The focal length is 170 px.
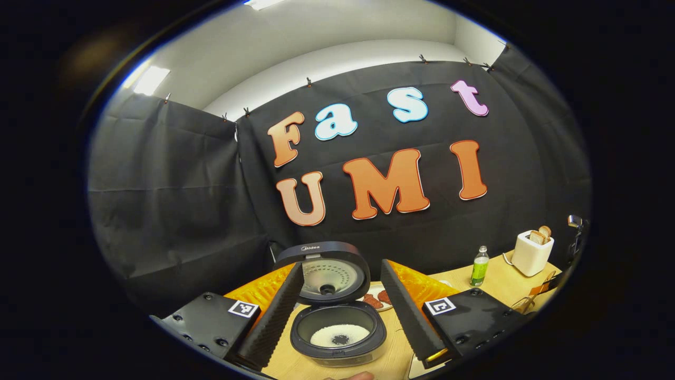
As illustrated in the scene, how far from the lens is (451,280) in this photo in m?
0.507

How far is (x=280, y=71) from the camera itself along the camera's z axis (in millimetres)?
1087

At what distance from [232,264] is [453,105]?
1.475 m

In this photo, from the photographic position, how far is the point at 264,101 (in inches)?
43.15

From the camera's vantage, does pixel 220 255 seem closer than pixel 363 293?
No

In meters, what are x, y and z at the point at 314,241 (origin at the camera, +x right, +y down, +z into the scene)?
(-0.130, 0.317, 0.895)

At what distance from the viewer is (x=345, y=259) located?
1.087 ft

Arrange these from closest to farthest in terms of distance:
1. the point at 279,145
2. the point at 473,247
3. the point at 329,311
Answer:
1. the point at 329,311
2. the point at 473,247
3. the point at 279,145

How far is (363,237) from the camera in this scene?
30.45 inches

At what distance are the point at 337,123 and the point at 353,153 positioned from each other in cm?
21.5

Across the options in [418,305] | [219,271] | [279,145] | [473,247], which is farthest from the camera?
[279,145]

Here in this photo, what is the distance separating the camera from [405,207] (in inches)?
26.81

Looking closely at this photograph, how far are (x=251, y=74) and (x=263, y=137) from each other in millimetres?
1193

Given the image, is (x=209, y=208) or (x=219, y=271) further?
(x=209, y=208)

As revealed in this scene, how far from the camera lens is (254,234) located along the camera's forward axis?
0.973 m

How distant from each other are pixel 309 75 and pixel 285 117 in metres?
0.472

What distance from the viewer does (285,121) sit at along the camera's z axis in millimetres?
957

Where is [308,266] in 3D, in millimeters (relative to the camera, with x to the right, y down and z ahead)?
(-66, 195, 352)

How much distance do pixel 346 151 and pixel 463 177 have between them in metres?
0.566

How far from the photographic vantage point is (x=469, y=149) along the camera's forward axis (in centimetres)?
54.5

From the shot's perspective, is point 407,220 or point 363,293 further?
point 407,220

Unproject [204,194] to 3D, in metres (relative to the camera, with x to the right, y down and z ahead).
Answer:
(-0.726, 0.016, 0.714)

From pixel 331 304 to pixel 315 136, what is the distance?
0.872 m
